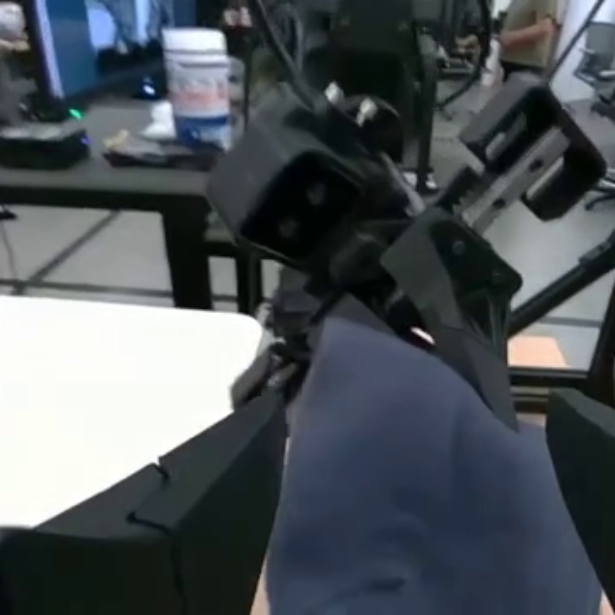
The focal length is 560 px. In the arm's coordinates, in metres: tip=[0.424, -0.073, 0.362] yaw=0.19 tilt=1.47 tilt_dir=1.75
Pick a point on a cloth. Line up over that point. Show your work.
Cloth: at (422, 527)
Where the gripper would land: (389, 595)
Offset right in the image ≈ 0.008 m
Offset up in the image ≈ 0.015 m
Image right, in the arm's axes = (cos(yaw), sin(yaw)) = (cos(0.19), sin(0.19)) = (0.982, 0.189)
Image up, in the arm's axes = (-sin(yaw), cos(yaw)) = (-0.189, 0.982)
Move = offset right × image right + offset up × image up = 0.008 × (0.982, 0.189) + 0.015 × (-0.189, 0.982) = (0.005, 0.016) m
Target = tip + move = (0.424, -0.073) + (0.005, 0.016) = (0.429, -0.057) m
Length of the move = √(0.005² + 0.016²) = 0.017 m
Lined up before moving (within 0.02 m)? 0.017 < 0.02, so yes
